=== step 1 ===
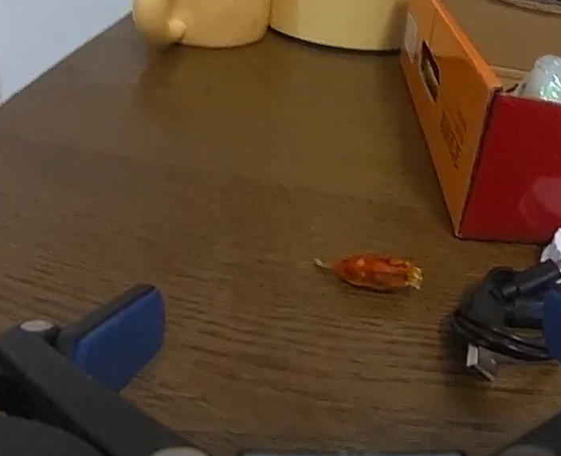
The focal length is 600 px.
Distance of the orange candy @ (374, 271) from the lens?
The camera sees the orange candy @ (374, 271) at a depth of 22 centimetres.
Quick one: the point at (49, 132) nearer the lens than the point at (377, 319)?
nope
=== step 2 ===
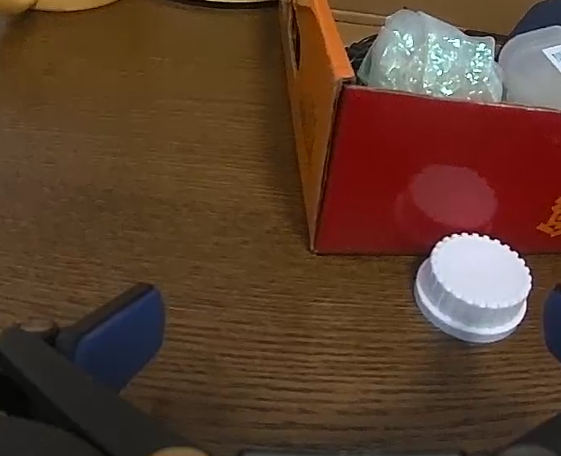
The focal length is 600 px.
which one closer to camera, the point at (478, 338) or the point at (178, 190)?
Of the point at (178, 190) and the point at (478, 338), the one nearer the lens is the point at (478, 338).
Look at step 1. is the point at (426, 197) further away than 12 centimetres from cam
yep
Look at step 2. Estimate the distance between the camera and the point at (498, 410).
Looking through the camera, the point at (498, 410) is about 18 centimetres away.
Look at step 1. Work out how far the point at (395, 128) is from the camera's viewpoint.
The distance from the camera to the point at (395, 128) comes out to 34 centimetres.
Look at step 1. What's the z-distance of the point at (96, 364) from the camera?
In camera coordinates, the point at (96, 364) has a depth of 11 centimetres.
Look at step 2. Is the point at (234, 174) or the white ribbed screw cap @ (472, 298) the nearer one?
From the camera's viewpoint, the closer of the point at (234, 174) and the white ribbed screw cap @ (472, 298) is the white ribbed screw cap @ (472, 298).
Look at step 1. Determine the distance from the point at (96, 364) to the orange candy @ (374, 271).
distance from the point at (96, 364) to the orange candy @ (374, 271) is roughly 13 centimetres
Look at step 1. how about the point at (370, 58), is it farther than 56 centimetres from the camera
nope
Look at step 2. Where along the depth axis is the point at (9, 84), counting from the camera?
The image puts the point at (9, 84) at a depth of 29 centimetres.
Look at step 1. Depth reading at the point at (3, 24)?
The point at (3, 24) has a depth from the camera of 79 centimetres.
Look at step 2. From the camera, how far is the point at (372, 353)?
The point at (372, 353) appears at a camera distance of 19 centimetres.
